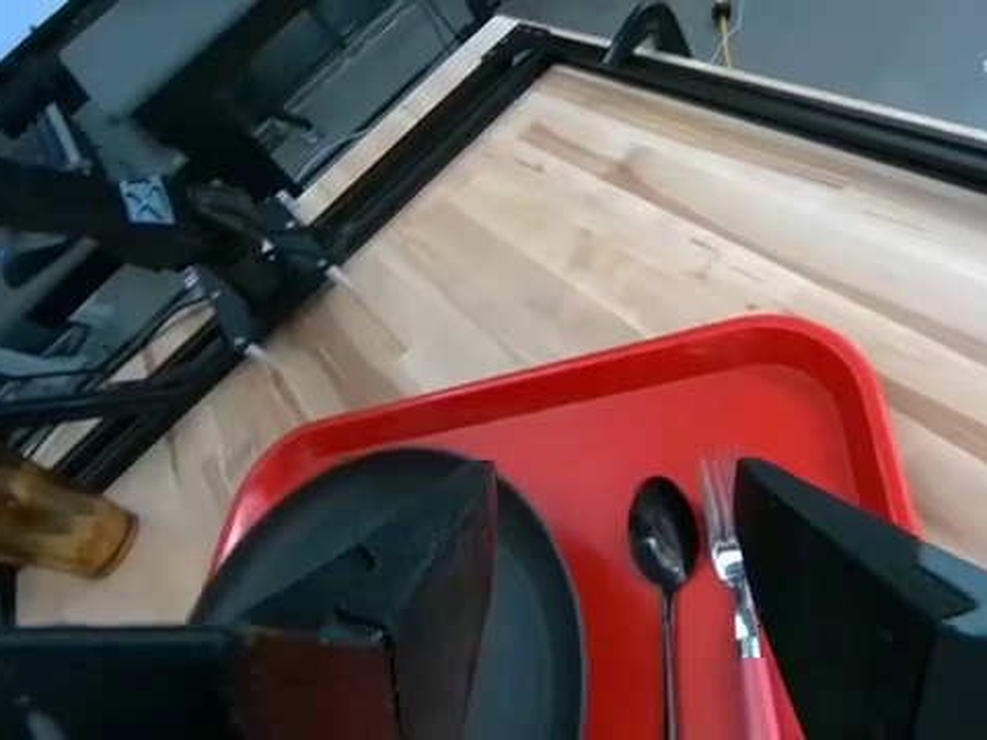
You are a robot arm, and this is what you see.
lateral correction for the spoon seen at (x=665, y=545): Right
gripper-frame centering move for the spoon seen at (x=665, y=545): Right: 4.4 cm, then down: 14.8 cm
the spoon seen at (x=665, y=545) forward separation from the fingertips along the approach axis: 19.5 cm
